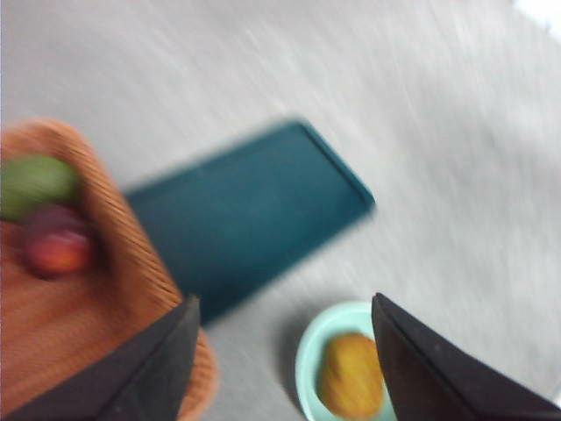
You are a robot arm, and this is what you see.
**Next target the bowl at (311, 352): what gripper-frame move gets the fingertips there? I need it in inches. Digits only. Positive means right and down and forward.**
0.8, 6.9, 7.4

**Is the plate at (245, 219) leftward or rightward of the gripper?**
left

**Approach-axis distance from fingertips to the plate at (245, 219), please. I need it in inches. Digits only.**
11.6

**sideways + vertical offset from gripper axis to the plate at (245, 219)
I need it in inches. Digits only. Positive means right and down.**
-1.8, 3.5

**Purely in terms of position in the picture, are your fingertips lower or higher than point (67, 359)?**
higher

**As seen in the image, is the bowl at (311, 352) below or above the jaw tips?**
below

